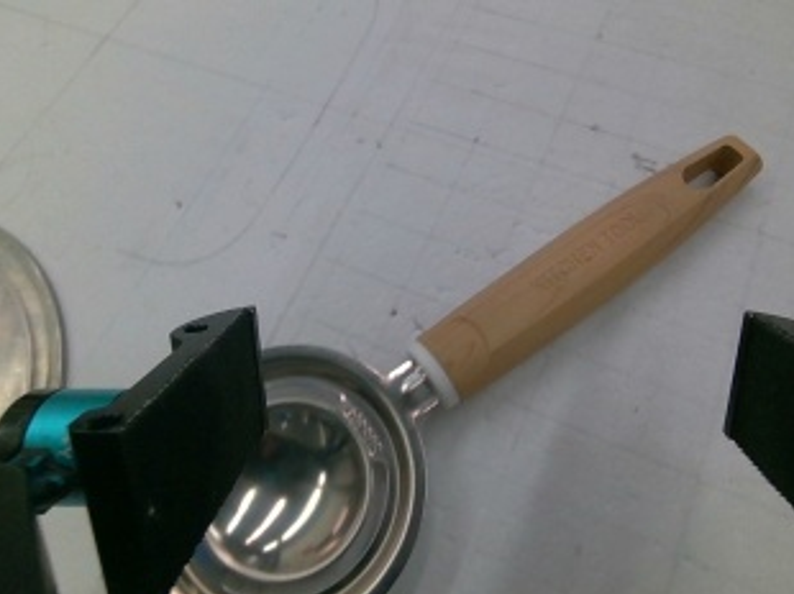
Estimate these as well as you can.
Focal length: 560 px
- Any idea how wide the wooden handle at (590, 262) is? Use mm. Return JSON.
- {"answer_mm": 21}
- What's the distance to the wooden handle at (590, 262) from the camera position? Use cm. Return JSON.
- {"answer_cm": 15.2}
